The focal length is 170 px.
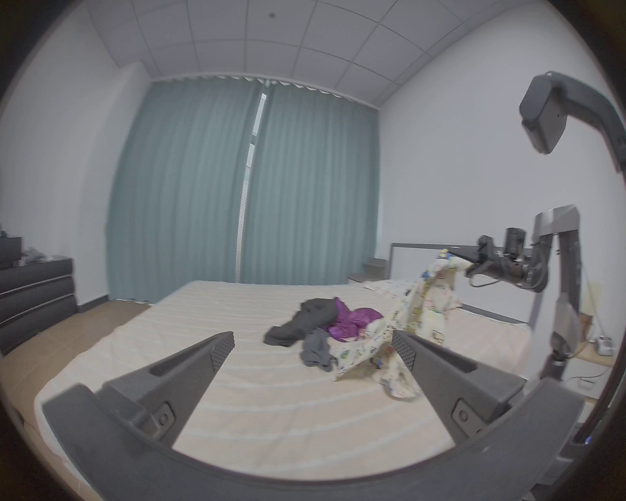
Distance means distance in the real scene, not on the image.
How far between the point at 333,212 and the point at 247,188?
97.9 centimetres

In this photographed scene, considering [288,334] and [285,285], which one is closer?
[288,334]

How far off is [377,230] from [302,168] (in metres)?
1.21

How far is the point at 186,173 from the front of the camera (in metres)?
1.42

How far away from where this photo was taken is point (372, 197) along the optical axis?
2053mm

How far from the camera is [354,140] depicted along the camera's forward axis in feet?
6.35

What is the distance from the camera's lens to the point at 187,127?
1362mm

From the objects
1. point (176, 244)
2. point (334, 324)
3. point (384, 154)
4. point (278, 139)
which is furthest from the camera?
point (384, 154)

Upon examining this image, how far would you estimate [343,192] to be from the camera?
6.333 feet

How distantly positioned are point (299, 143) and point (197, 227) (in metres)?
1.44

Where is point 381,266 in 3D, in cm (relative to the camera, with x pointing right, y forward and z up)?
(80.3, 187.0, -18.5)

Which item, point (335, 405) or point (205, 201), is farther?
point (205, 201)

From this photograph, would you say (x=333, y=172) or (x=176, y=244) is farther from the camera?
(x=333, y=172)

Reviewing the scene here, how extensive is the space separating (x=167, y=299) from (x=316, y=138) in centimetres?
212.3

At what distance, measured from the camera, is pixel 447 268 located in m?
0.30

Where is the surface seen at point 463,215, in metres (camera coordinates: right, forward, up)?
(1.157, 1.010, 0.264)

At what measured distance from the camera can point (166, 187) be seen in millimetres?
1372

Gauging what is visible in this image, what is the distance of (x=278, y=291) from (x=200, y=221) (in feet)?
3.56

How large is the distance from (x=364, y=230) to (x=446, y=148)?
127.3 centimetres

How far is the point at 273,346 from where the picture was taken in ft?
1.85

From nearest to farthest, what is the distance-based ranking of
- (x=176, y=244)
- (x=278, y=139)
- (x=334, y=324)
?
(x=334, y=324) → (x=176, y=244) → (x=278, y=139)

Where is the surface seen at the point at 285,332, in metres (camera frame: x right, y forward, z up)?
(-0.102, 0.601, -0.313)

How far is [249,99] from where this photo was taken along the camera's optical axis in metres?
1.53
